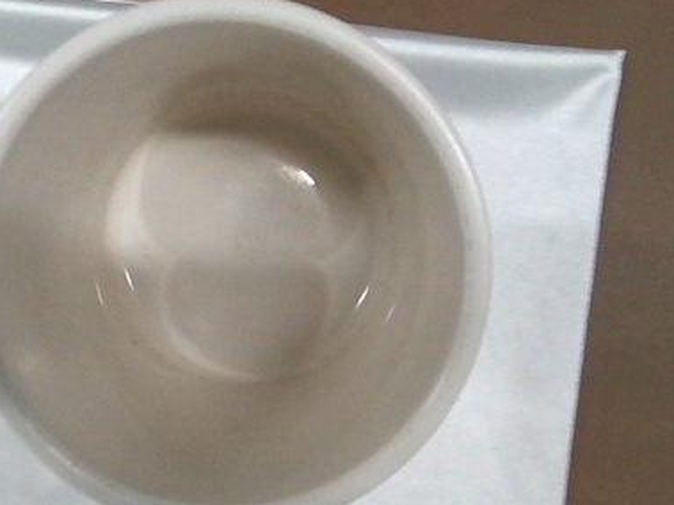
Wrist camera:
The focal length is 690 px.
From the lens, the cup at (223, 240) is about 0.200 meters away.
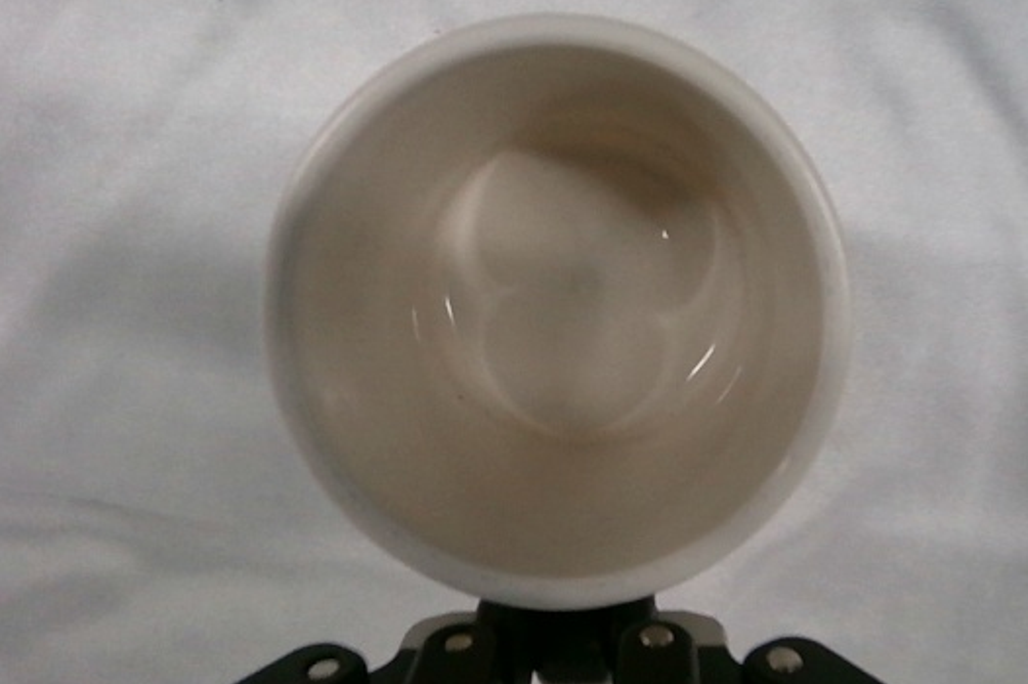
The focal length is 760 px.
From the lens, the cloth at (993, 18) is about 0.242 meters away.
